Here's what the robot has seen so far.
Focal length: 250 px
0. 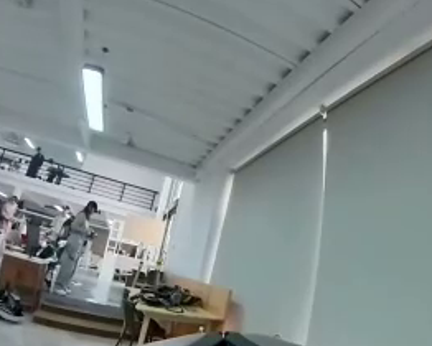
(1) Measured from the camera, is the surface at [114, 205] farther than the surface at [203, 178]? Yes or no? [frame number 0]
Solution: yes
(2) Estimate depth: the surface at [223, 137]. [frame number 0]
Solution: 3.29 m
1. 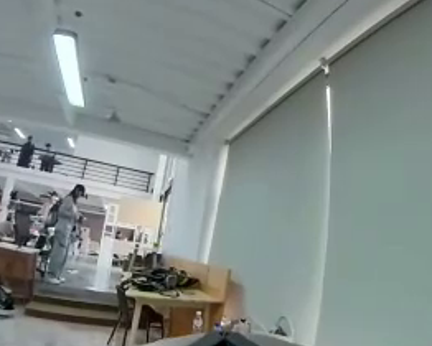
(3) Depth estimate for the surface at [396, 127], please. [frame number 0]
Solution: 1.29 m
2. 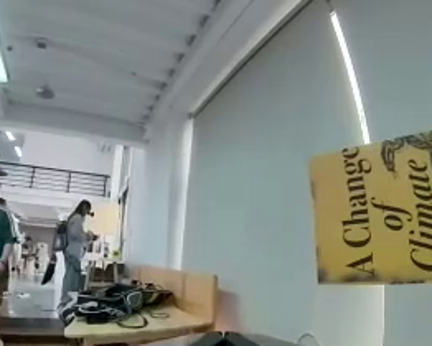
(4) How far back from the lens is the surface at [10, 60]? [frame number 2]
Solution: 1.96 m
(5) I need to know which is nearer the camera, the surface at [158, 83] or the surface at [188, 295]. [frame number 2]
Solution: the surface at [188, 295]
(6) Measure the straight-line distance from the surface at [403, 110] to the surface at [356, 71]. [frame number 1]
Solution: 0.48 m
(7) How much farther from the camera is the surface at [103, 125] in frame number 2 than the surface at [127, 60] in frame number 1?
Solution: 0.70 m
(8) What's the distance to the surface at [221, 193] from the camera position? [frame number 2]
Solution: 1.81 m
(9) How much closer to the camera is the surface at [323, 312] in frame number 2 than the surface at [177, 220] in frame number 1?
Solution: 2.96 m
